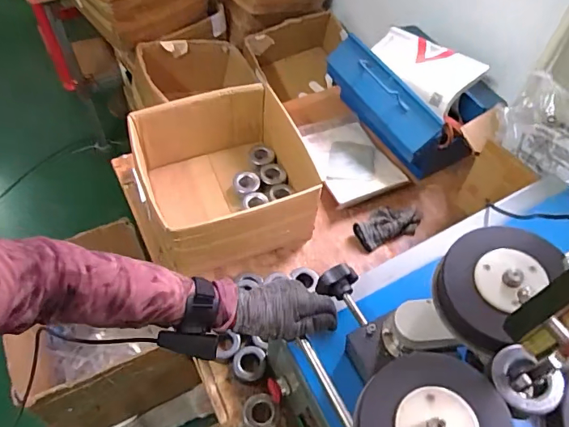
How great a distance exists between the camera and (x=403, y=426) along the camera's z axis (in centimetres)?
40.9

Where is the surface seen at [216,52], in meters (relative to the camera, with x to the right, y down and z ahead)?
(-0.208, -0.494, 1.424)

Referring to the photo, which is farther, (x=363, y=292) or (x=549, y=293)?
(x=363, y=292)

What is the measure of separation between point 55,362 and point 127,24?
34.50 inches

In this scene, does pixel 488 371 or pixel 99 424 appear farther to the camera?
pixel 99 424

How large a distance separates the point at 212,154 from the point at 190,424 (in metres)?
0.788

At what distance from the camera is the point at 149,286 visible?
486mm

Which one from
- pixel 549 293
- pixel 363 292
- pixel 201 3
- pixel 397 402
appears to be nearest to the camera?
pixel 549 293

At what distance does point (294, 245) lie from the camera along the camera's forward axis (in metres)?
1.000

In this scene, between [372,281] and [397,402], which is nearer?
[397,402]

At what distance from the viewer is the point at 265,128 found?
1082 mm

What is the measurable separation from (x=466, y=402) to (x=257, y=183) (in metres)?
0.705

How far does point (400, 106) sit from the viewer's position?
1021mm

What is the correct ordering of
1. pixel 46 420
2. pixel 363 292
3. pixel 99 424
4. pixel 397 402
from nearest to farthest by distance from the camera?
pixel 397 402 → pixel 363 292 → pixel 46 420 → pixel 99 424

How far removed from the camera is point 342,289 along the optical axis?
26.00 inches

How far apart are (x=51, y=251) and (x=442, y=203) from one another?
34.65 inches

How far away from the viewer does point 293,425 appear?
79.4cm

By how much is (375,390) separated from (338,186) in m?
0.654

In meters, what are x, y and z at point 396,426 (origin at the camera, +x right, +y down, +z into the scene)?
(0.100, 0.191, 0.411)

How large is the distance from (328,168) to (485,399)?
28.74 inches

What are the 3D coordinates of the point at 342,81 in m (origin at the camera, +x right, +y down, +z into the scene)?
(0.141, -0.320, 1.126)

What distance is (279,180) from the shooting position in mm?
1057

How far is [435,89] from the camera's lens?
1.015 m
